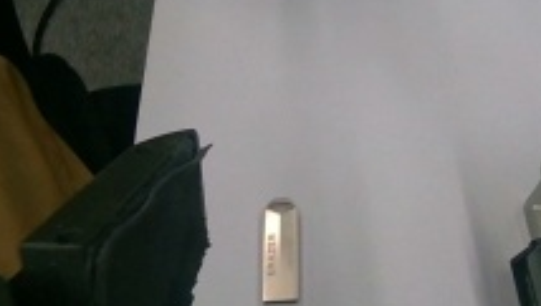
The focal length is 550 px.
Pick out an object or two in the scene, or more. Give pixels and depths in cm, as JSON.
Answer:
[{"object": "stick", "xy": [281, 251], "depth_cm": 20.1}]

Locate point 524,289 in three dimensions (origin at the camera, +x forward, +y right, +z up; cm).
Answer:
(17.7, 8.6, -4.7)

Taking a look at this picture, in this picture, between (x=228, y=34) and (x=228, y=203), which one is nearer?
(x=228, y=203)

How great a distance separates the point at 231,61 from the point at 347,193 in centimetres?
8.0

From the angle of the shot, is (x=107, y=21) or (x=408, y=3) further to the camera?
(x=107, y=21)

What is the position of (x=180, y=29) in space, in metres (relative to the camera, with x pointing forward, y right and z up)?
(0.256, -0.039, 0.056)

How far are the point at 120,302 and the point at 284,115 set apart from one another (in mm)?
164

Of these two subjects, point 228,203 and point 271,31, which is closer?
point 228,203

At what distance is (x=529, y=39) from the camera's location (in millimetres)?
239

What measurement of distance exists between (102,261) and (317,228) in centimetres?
14.3

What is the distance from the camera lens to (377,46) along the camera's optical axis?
0.796ft

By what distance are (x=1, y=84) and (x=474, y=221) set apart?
23.0 centimetres

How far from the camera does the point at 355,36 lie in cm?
24.6

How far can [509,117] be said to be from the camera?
0.220 metres

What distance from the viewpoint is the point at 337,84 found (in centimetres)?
23.5

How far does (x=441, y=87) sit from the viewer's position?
23.0 centimetres

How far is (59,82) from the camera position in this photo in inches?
13.75

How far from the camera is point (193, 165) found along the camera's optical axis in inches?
3.51
